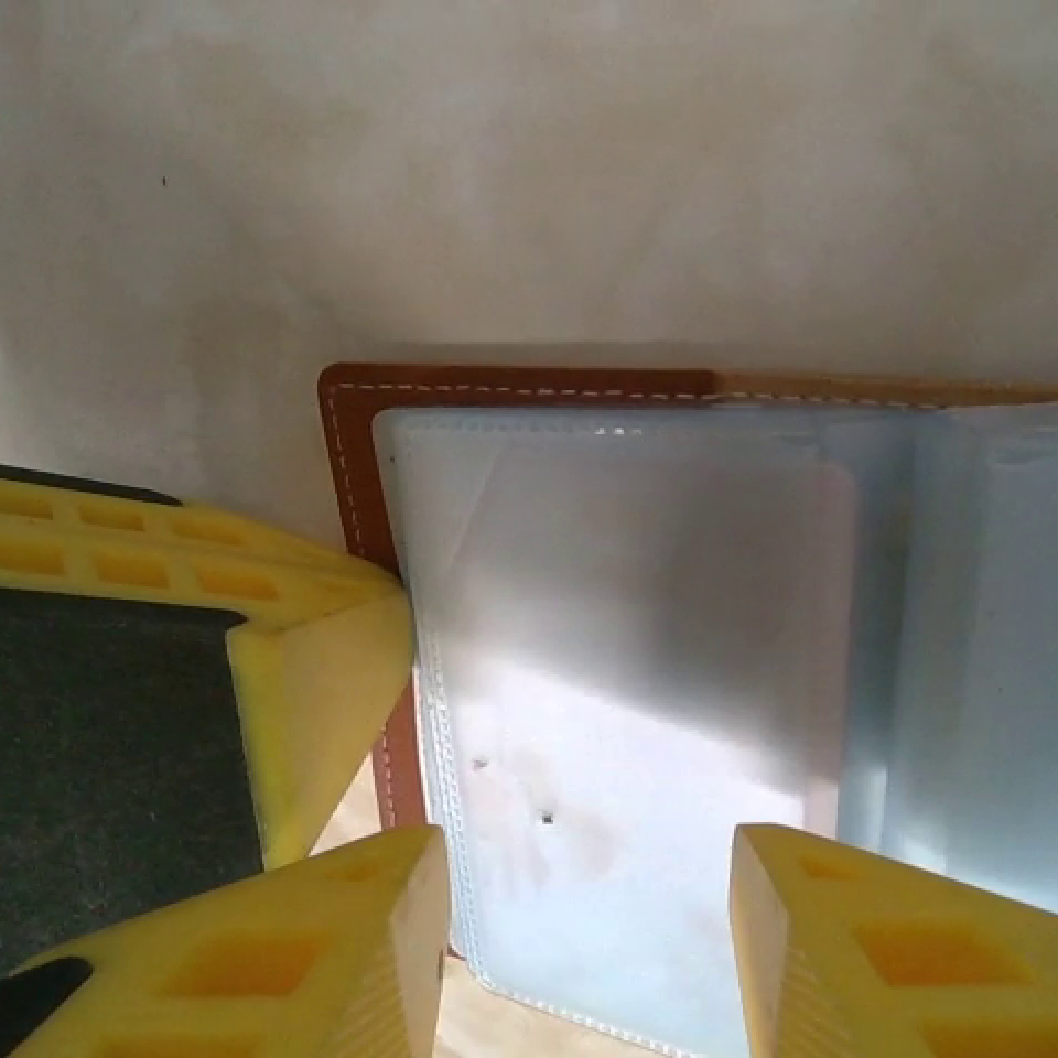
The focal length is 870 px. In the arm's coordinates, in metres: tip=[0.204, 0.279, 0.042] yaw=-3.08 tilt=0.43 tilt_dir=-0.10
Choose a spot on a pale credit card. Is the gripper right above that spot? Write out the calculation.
Pale credit card: pixel (640, 598)
Spot straight below the gripper: (676, 726)
Offset right in the image ≈ -0.006 m
Offset up in the image ≈ 0.018 m
Image right, in the arm's axes = (cos(yaw), sin(yaw)) = (cos(-3.08), sin(-3.08)) = (-0.998, -0.062)
Image up, in the arm's axes = (-sin(yaw), cos(yaw)) = (0.062, -0.998)
Move = offset right × image right + offset up × image up = -0.006 × (-0.998, -0.062) + 0.018 × (0.062, -0.998) = (0.007, -0.018) m
Goal = tip + move = (0.204, 0.279) + (0.007, -0.018) = (0.211, 0.261) m
Distance to move = √(0.007² + (-0.018)²) = 0.019 m
Lined up (within 0.02 m)? 0.019 < 0.02, so yes
